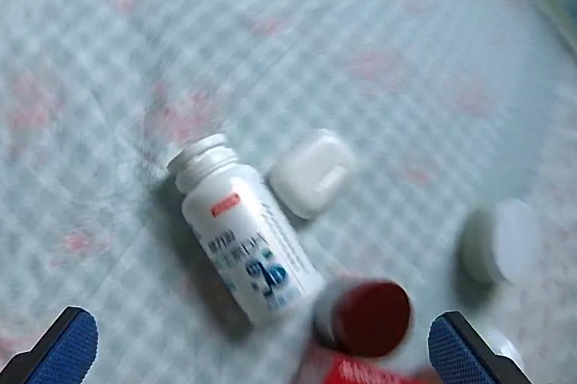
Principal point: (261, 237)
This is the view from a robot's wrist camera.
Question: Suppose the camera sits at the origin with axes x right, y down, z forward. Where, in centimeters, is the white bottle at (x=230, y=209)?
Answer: -1.9, 0.4, 20.9

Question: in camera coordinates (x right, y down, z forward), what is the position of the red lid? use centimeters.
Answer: 6.4, 6.7, 22.6

